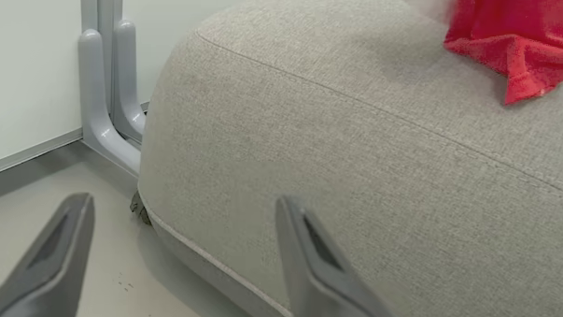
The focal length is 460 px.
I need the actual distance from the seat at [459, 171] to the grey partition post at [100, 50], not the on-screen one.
~0.515 meters
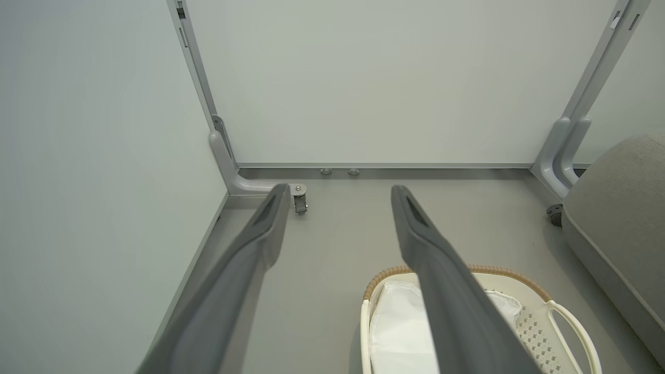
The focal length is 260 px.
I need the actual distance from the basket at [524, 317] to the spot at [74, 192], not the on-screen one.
~0.662 meters
